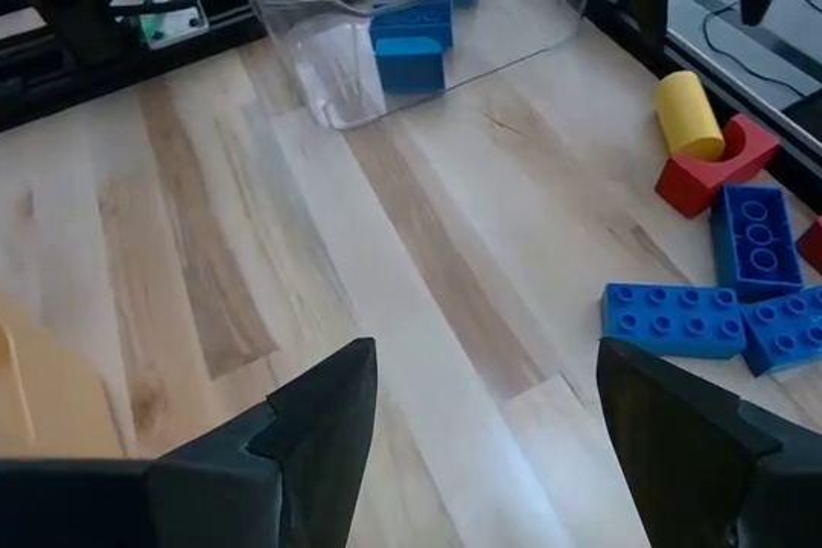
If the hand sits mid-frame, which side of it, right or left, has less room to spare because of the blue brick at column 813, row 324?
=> right
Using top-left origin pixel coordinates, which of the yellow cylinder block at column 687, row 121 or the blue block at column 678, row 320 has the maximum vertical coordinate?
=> the blue block
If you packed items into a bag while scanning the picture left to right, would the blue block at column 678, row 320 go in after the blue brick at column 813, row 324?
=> no
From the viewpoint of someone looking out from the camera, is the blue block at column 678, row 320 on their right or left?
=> right
